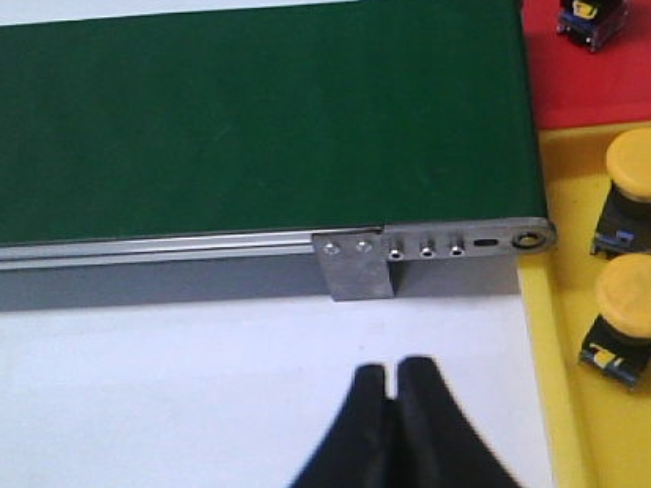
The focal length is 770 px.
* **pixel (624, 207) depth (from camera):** 36.2 cm
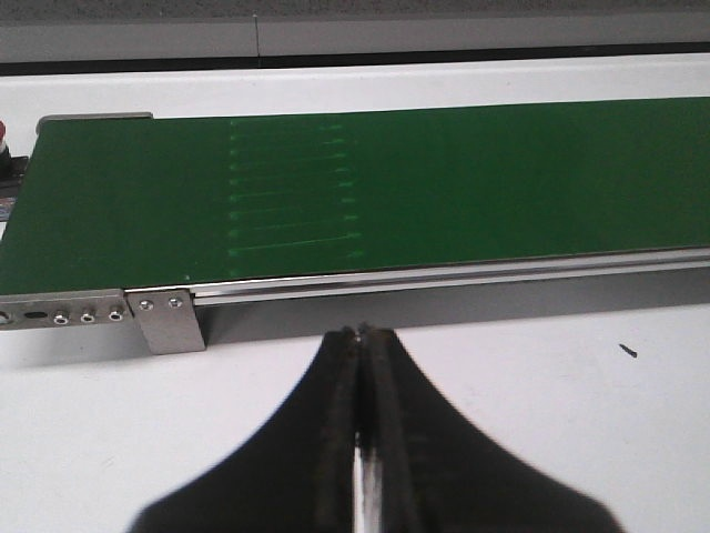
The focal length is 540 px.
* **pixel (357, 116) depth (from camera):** 41.1 cm
